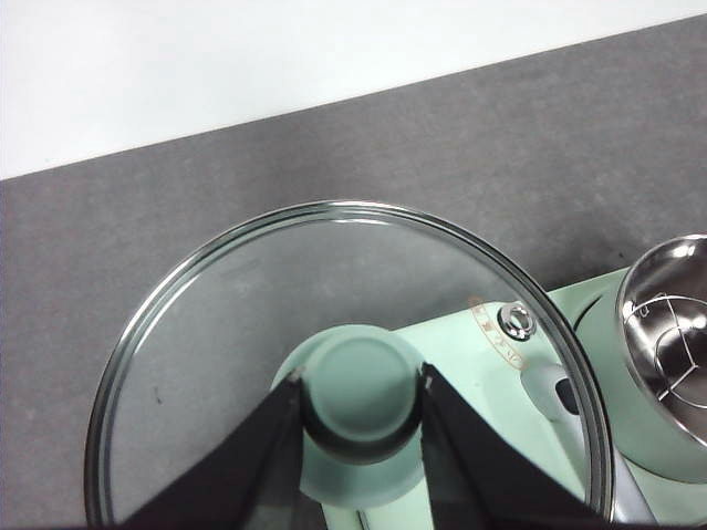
relative depth point (215, 437) wrt point (273, 216): 11.8 centimetres.
closer: point (427, 422) or point (459, 63): Point (427, 422).
measured distance the lid @ (343, 365) to point (273, 216): 8.1 centimetres.
measured depth of the lid @ (343, 365): 11.4 centimetres.
point (236, 74) range from camera: 51.8 centimetres.
farther object (point (395, 351) | point (521, 263)): Point (521, 263).
